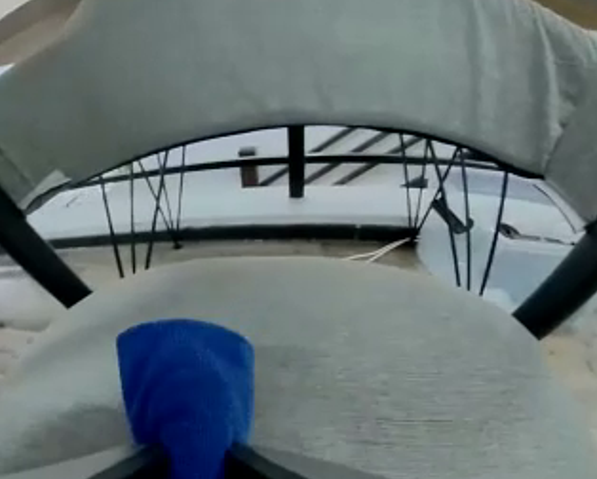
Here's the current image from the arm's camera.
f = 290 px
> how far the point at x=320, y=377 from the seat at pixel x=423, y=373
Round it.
That's roughly 6 cm.
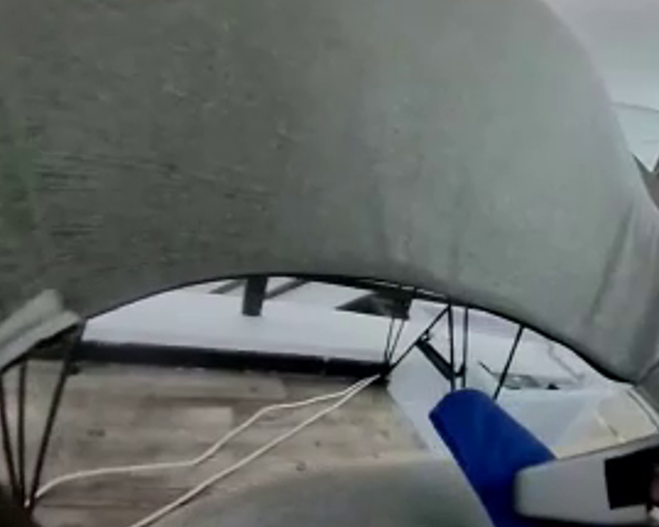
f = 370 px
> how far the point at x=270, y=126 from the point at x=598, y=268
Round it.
That's roughly 27 cm.
